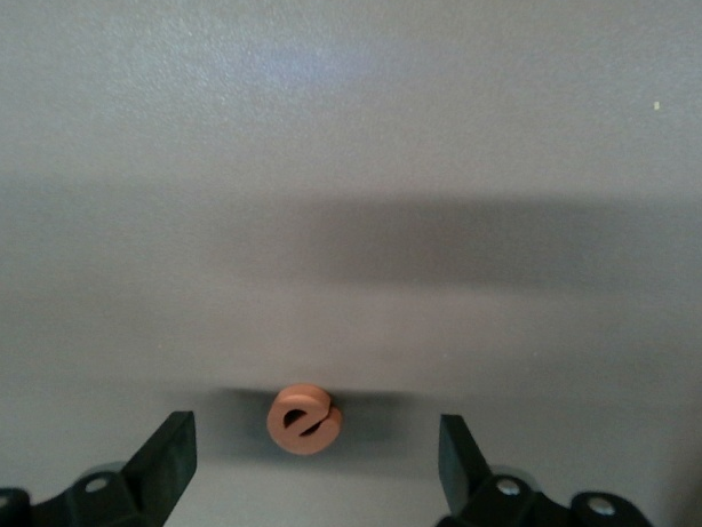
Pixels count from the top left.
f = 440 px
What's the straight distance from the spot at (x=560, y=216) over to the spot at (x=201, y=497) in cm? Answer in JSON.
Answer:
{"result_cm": 17.9}
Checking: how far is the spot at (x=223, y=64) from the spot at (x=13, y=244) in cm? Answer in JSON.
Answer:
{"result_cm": 10.2}
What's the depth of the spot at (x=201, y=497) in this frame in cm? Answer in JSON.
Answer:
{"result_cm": 18.3}
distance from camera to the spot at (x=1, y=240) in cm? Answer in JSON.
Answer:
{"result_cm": 16.0}
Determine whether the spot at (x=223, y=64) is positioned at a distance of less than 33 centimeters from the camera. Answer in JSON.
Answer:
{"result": true}
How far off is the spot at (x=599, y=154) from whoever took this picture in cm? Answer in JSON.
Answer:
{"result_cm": 14.2}
